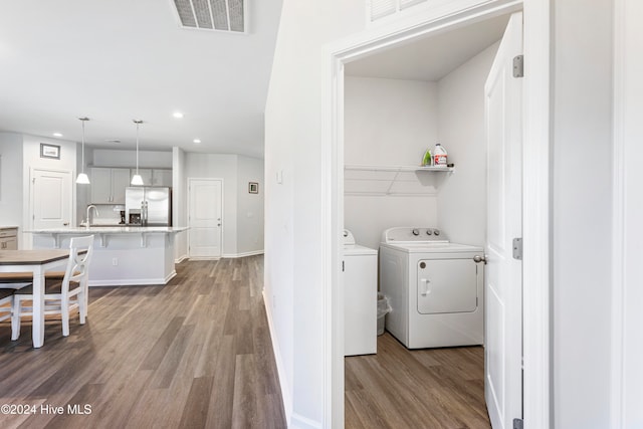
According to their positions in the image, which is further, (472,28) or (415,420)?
(472,28)

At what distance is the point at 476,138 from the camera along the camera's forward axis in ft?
9.41

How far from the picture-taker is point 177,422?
67.8 inches

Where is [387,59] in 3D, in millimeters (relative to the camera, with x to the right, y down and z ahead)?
(630, -1480, 2920)

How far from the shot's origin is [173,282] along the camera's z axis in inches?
204

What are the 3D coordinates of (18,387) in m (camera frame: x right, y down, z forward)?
(-2.04, 1.17, 2.06)

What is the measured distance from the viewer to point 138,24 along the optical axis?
244cm

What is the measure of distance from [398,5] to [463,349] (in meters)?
2.70

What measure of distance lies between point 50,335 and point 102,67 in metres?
2.74

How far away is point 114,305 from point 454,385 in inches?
156

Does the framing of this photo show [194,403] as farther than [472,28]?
No

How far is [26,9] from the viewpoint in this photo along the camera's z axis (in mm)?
2271

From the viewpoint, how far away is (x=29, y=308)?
2.97m

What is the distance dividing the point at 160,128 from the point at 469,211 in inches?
208

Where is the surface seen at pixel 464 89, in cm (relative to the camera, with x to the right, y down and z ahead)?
(141, -122, 300)

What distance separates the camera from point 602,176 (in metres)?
1.03

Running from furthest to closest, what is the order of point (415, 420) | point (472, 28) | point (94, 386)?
1. point (472, 28)
2. point (94, 386)
3. point (415, 420)

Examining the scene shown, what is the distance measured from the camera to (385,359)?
8.27ft

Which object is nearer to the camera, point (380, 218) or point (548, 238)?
point (548, 238)

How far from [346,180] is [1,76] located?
404 centimetres

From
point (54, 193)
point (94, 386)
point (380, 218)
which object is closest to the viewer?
point (94, 386)

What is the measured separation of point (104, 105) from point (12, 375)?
11.8 feet

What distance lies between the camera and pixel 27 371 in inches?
89.6
